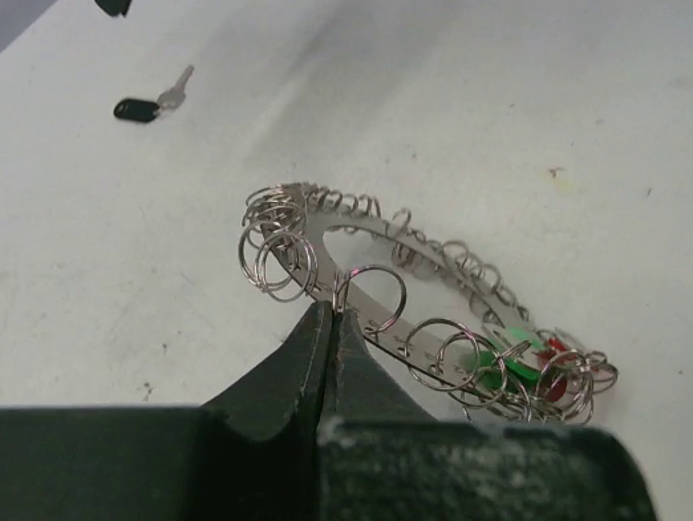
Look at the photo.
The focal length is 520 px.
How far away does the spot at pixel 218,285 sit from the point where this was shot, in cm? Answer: Around 31.9 centimetres.
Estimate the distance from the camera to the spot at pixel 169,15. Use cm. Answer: About 51.4 centimetres from the camera.
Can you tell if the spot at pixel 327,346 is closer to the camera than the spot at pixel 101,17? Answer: Yes
